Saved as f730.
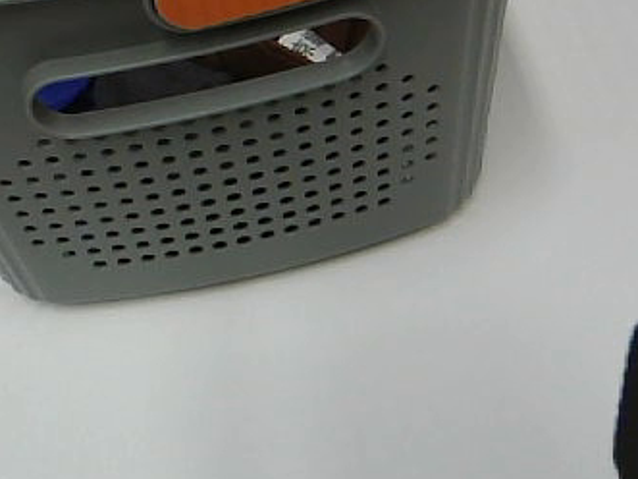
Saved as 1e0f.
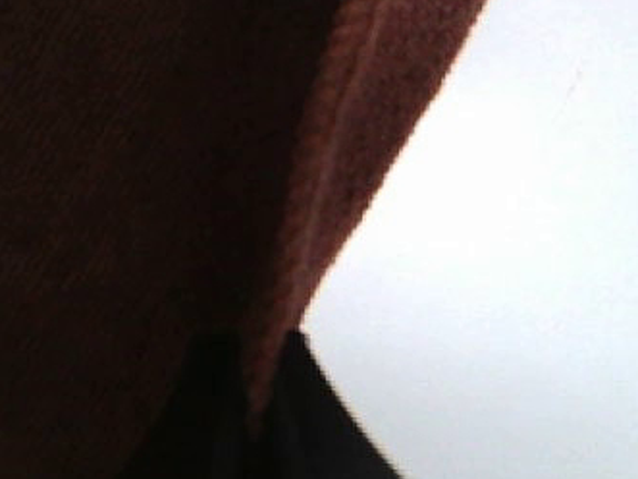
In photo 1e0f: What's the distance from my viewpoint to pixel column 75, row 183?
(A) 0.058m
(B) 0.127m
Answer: B
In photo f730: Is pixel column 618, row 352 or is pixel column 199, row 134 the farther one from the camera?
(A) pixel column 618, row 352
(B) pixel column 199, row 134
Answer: A
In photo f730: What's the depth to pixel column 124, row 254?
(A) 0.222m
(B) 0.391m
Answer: B
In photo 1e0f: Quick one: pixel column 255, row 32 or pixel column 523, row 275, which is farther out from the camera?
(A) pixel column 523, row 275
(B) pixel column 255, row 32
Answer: A
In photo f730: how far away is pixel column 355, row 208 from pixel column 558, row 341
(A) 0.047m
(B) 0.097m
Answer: B
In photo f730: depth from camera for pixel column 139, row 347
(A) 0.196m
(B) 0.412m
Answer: B
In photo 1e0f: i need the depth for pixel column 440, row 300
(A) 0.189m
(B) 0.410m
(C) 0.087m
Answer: A
